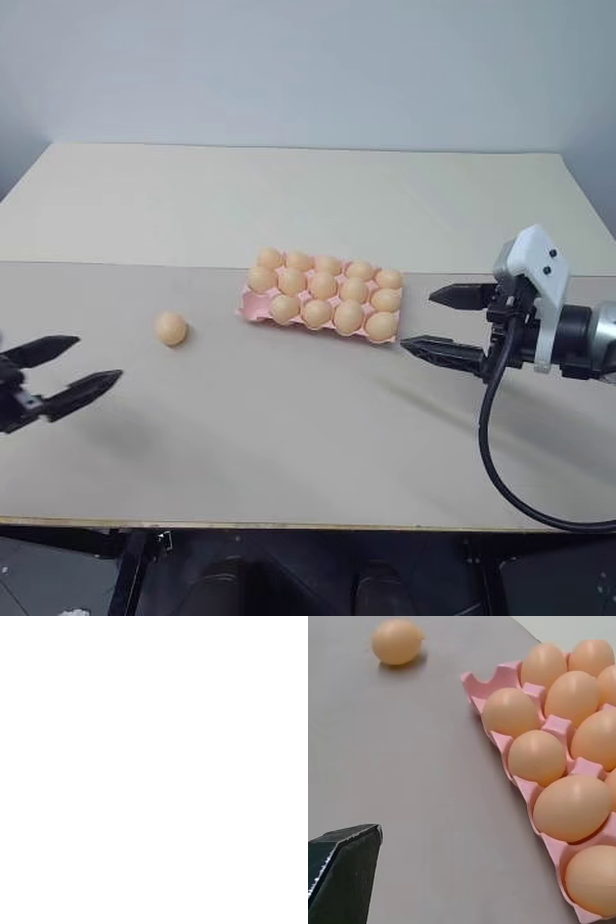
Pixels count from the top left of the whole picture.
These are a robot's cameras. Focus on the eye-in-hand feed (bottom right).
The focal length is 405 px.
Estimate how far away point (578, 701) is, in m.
0.29
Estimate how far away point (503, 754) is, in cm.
27.7
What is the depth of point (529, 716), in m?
0.29
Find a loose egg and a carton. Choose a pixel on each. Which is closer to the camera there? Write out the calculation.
Loose egg: pixel (397, 642), depth ≈ 35.8 cm
Carton: pixel (562, 848), depth ≈ 23.3 cm
Depths: 23.3 < 35.8
Closer: carton
